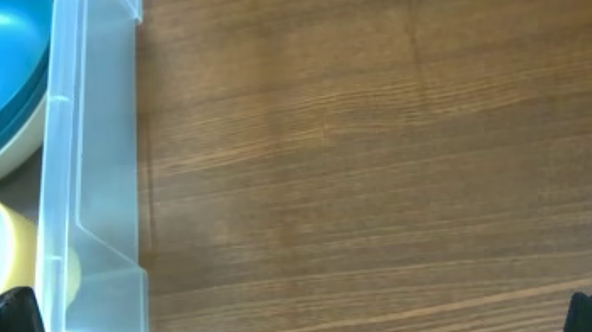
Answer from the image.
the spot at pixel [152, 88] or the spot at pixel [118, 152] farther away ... the spot at pixel [152, 88]
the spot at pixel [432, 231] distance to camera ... 0.35 m
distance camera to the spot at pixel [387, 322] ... 0.34 m
